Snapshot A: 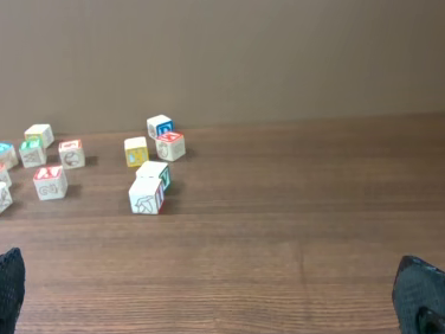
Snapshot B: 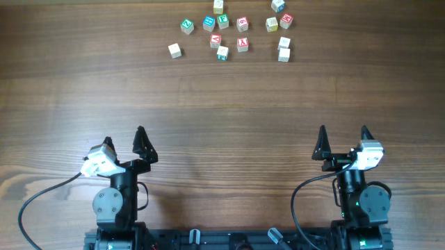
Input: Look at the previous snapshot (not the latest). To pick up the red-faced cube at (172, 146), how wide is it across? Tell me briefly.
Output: The red-faced cube at (172, 146): about 0.041 metres.
